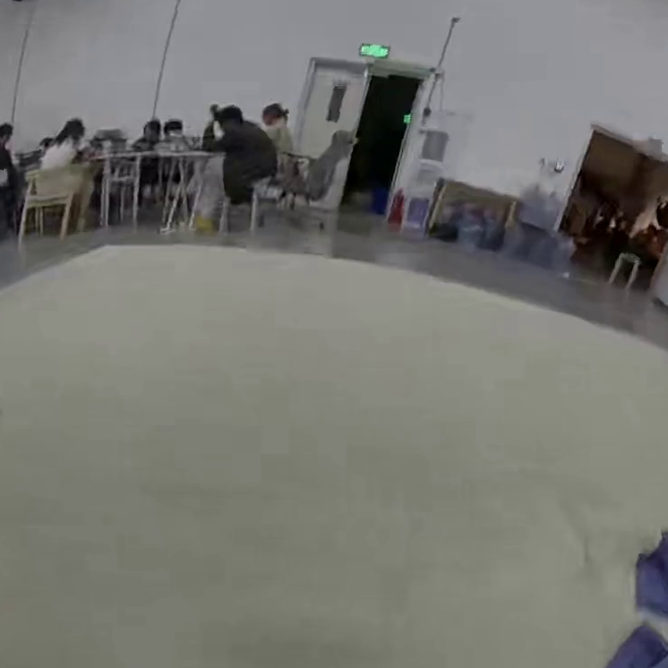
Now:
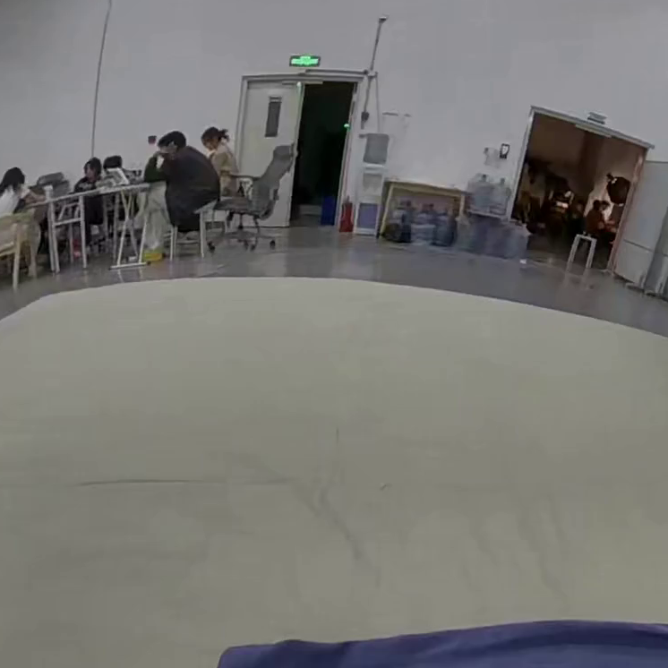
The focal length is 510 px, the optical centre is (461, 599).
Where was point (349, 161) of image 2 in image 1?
[406, 155]
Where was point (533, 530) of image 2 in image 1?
[566, 533]
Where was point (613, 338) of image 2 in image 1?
[651, 361]
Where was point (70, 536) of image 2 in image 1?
[117, 482]
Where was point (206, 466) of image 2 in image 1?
[257, 432]
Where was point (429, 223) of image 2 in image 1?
[477, 225]
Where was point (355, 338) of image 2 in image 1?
[404, 329]
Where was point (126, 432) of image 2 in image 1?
[178, 390]
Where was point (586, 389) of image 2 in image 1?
[623, 407]
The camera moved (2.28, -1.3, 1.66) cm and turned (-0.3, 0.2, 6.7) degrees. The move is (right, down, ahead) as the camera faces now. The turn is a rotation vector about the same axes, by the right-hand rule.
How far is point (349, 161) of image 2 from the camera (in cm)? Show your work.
Same point in image 1: (406, 155)
Lens distortion: too large to triangulate
Depth ≈ 444.0 cm
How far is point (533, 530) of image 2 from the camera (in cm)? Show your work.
Same point in image 1: (566, 533)
Lens distortion: small
Corrected for the turn = (566, 533) rotated by (0.3, -0.2, -6.7) degrees = (556, 519)
Disparity in x = 556 − 533 = 23 px
Pixels from centre = 556 − 461 = 95 px
Depth = (focal length × move right − pixels from centre × move ahead) / disparity = (510 × 2.28 − 95 × 1.66) / 23 = (1162.8 − 157.7) / 23 = 1005.1 / 23 = 43.7 cm
